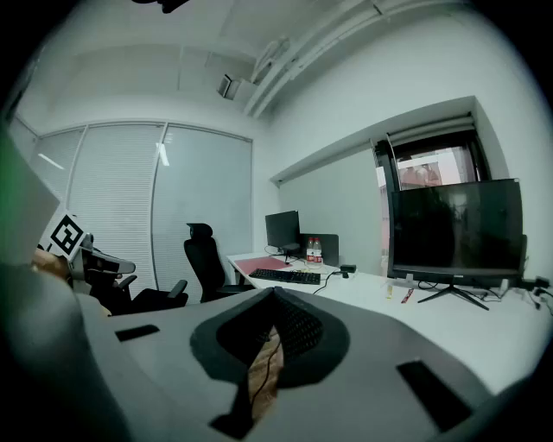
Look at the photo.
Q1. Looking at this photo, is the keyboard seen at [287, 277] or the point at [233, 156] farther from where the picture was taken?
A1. The point at [233, 156]

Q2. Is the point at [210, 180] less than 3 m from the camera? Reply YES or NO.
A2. YES

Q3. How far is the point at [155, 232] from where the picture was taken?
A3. 1.03 m

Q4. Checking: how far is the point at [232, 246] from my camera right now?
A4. 1.48 m

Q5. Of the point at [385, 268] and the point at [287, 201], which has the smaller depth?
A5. The point at [385, 268]

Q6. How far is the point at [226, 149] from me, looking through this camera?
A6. 1.49 m

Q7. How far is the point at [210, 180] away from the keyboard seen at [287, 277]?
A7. 1.31 m

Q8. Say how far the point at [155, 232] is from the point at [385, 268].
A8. 2.03 m

